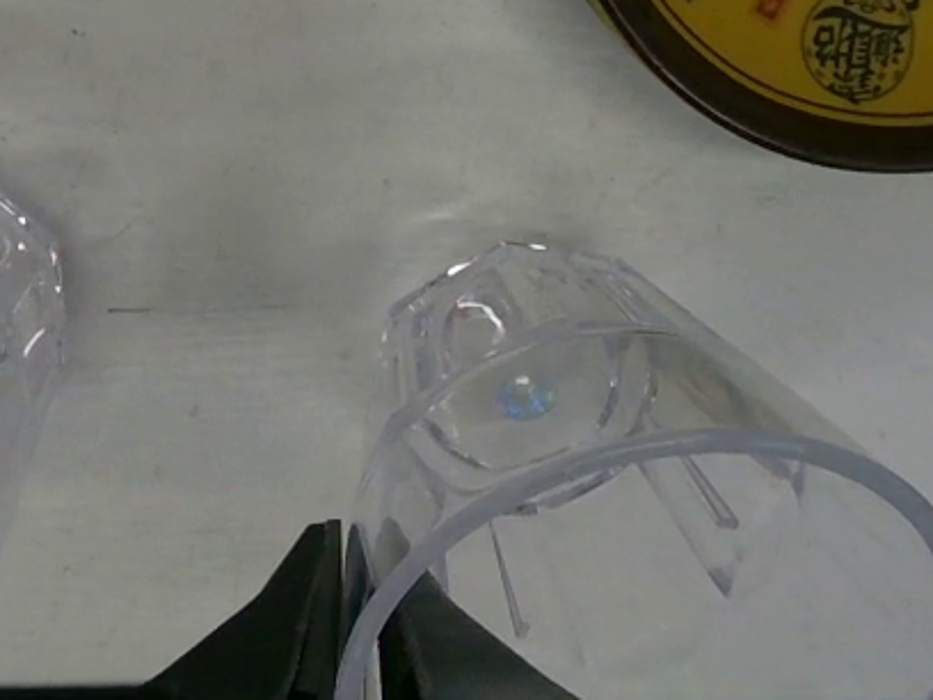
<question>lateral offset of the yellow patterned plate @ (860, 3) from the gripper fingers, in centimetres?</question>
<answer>It's 9.6 cm right.</answer>
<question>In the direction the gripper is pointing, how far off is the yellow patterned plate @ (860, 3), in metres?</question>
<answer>About 0.086 m, forward only.</answer>
